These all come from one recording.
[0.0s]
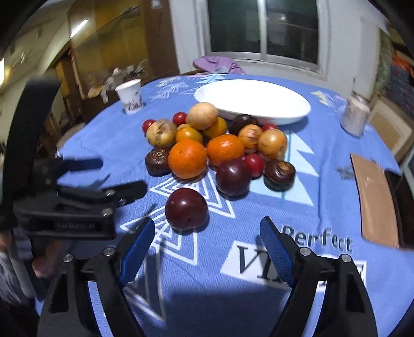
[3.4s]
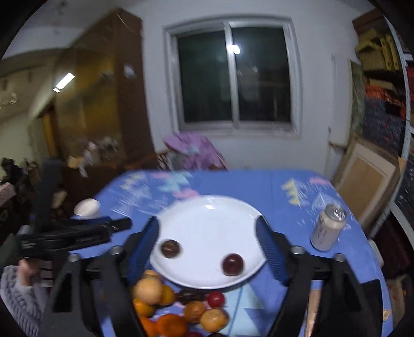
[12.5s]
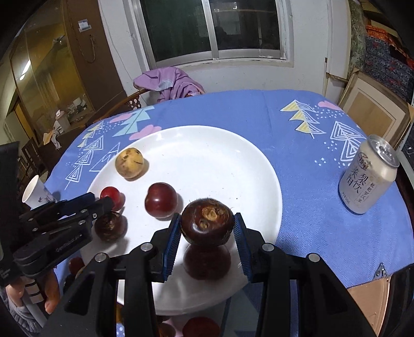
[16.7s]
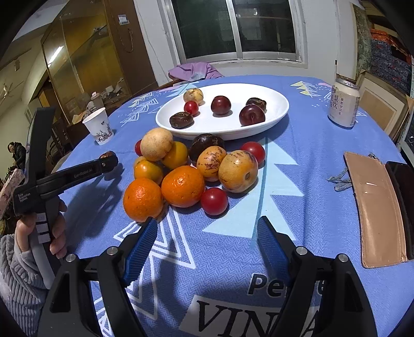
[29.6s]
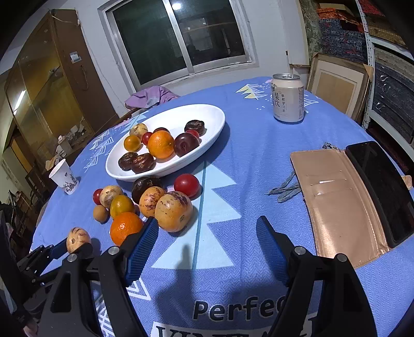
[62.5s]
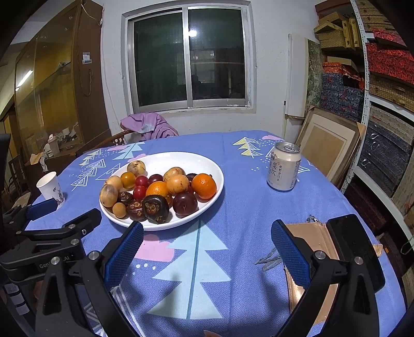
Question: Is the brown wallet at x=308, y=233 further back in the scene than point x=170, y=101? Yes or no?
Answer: No.

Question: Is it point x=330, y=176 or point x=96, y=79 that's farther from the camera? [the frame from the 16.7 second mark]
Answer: Point x=96, y=79.

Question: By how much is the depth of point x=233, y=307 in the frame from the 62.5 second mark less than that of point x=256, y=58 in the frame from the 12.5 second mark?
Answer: 78.9 cm.

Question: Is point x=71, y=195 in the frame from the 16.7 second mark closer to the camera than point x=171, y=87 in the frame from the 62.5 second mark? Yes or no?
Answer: Yes.

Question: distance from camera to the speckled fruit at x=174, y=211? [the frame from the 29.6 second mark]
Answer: 14.9 cm.

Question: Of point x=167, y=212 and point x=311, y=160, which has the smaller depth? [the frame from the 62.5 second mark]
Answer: Point x=167, y=212.

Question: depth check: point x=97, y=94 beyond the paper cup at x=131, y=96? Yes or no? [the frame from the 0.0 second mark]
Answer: Yes.

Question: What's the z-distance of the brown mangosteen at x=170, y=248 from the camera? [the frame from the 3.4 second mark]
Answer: 28.2 cm.

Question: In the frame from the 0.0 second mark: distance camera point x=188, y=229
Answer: 15.0 cm.

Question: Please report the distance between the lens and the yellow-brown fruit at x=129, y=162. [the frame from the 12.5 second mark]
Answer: 20.7 cm.

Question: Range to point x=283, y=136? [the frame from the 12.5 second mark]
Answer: 25.1 cm.

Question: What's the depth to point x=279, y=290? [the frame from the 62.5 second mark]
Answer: 14.6 cm.

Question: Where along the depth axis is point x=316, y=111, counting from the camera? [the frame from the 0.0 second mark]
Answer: 31.8 cm.

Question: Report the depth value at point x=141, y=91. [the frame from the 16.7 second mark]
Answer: 112.5 cm.

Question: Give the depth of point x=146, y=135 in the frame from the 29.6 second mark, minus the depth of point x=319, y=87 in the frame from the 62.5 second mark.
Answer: -76.3 cm.

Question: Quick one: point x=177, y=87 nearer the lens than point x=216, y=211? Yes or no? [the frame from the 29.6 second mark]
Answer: No.

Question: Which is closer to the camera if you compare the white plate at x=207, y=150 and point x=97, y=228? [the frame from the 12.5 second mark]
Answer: Point x=97, y=228.

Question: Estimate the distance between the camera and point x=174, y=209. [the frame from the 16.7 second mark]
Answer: 17.5 cm.

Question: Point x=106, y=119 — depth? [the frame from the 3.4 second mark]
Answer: 110.2 cm.

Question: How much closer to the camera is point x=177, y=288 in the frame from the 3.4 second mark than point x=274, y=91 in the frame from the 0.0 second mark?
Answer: 12.7 cm.

